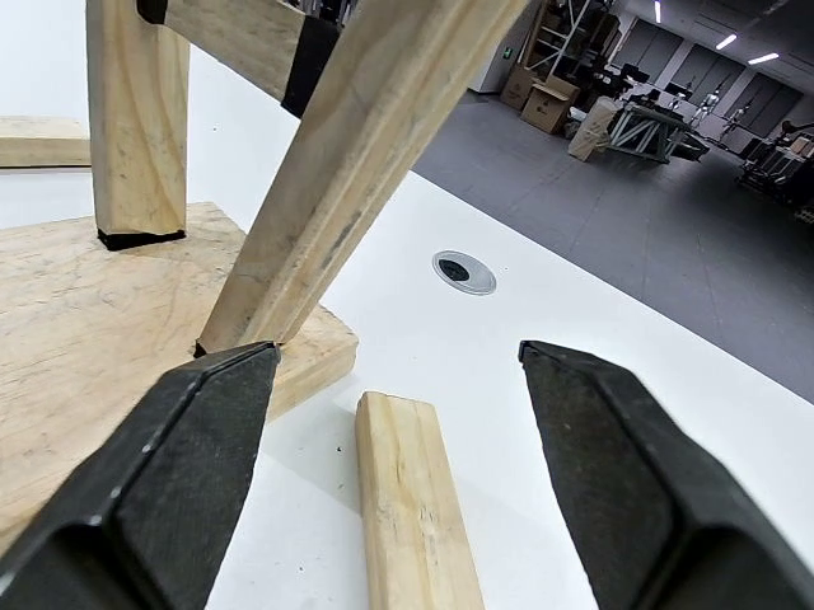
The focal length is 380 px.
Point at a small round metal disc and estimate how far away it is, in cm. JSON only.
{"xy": [459, 270], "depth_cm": 32.3}
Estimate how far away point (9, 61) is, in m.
0.337
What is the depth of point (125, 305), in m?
0.164
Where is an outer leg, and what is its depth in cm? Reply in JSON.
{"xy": [405, 57], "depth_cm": 8.7}
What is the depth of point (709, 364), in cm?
33.8
